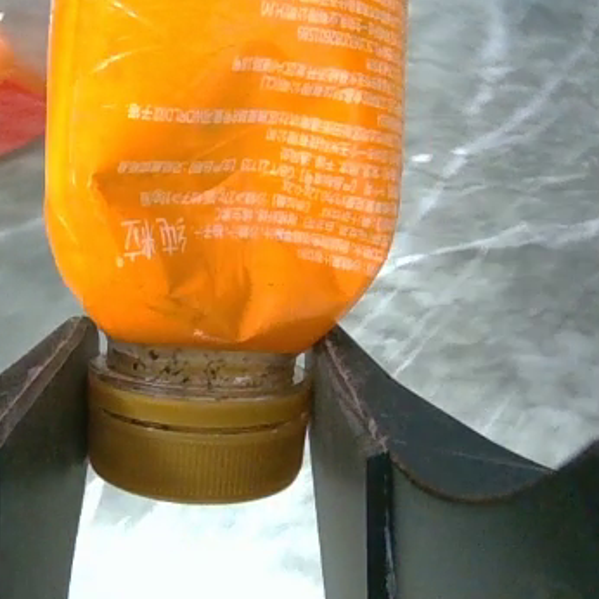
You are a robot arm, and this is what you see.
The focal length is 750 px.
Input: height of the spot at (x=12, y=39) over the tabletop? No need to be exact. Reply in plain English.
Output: Relative to the tabletop, the height of the spot at (x=12, y=39) is 0.06 m.
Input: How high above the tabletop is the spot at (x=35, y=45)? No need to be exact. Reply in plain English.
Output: Measured up from the tabletop, the spot at (x=35, y=45) is at 0.05 m.
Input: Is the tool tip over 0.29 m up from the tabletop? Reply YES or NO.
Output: NO
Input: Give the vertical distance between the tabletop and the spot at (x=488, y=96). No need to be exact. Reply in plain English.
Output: The spot at (x=488, y=96) is 0.00 m above the tabletop.
